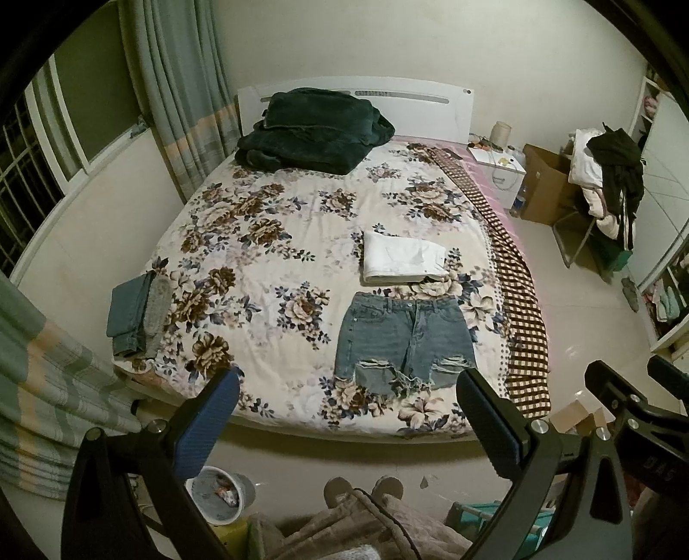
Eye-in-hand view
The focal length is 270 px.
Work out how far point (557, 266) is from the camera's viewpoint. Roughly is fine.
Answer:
Close to 1.69 m.
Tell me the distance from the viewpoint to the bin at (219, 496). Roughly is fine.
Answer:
Depth: 0.78 m.
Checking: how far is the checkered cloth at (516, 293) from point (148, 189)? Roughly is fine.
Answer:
Approximately 2.06 m.
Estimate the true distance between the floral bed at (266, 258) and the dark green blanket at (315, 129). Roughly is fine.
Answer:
Around 0.95 m.
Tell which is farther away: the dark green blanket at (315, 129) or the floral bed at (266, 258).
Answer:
The dark green blanket is the more distant one.
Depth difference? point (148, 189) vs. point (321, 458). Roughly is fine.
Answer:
My estimate is 0.19 m.
